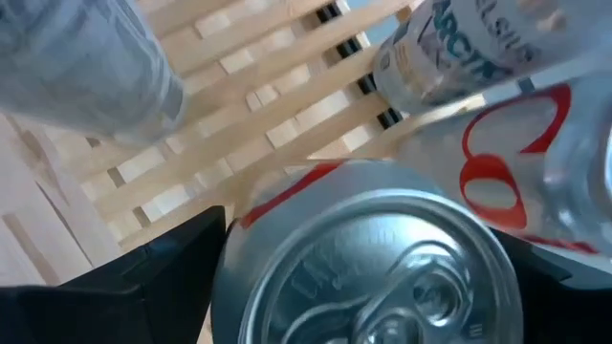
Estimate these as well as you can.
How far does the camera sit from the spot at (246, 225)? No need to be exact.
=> 0.08 m
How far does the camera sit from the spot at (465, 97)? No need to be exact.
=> 0.16 m
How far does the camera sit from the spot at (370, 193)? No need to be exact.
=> 0.06 m
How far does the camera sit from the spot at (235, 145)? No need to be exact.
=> 0.19 m
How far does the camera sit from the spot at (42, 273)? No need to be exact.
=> 0.32 m
